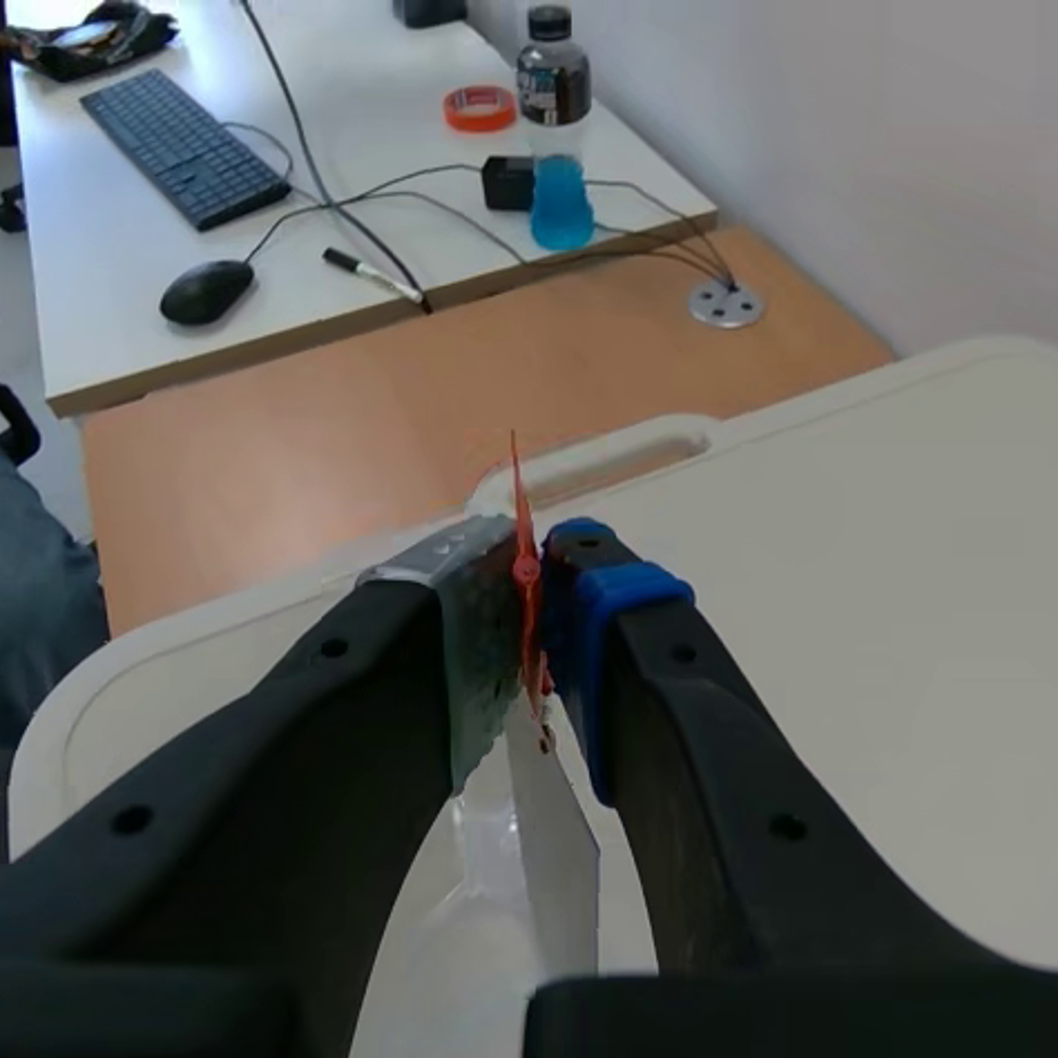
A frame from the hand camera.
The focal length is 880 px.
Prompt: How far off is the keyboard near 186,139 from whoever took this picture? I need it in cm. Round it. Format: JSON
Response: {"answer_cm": 107}

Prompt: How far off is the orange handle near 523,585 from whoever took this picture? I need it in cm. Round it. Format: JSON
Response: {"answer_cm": 13}

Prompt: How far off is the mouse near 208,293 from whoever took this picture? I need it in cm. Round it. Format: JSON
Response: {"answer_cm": 85}

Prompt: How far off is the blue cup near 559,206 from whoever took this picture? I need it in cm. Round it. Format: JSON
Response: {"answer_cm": 92}

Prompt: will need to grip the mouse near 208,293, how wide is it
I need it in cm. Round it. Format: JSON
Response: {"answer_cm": 5}

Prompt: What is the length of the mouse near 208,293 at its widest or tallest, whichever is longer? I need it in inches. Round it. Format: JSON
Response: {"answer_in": 4}

